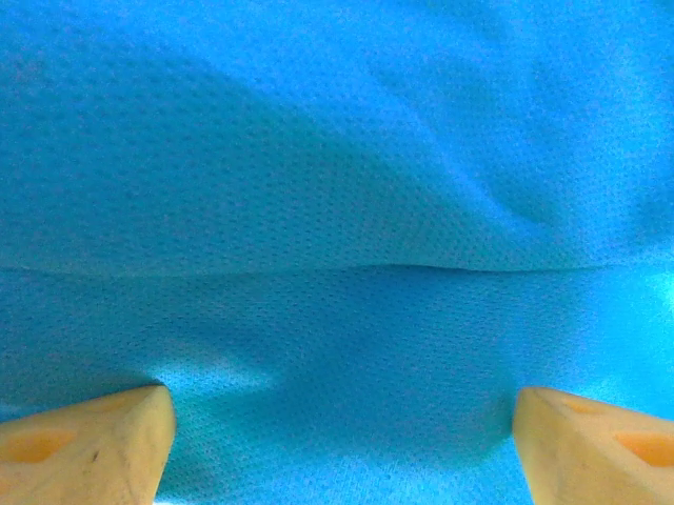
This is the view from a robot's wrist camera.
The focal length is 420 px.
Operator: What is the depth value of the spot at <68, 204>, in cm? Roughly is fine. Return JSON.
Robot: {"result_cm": 6}
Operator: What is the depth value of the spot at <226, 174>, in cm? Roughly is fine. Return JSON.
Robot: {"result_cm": 7}
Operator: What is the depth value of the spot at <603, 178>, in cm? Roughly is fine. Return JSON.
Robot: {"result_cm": 9}
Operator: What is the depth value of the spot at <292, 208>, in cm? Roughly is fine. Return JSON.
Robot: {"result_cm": 7}
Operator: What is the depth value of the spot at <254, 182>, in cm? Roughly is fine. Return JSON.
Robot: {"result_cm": 7}
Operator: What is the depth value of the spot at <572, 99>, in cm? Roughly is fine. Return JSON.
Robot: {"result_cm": 9}
